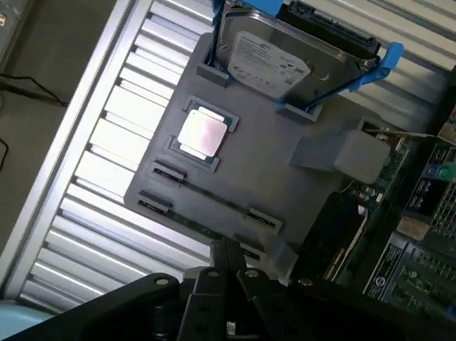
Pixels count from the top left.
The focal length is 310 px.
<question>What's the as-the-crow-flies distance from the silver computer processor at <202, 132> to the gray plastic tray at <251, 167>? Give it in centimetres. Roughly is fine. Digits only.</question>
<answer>7</answer>
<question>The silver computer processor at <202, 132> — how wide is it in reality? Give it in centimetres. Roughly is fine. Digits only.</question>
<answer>4</answer>
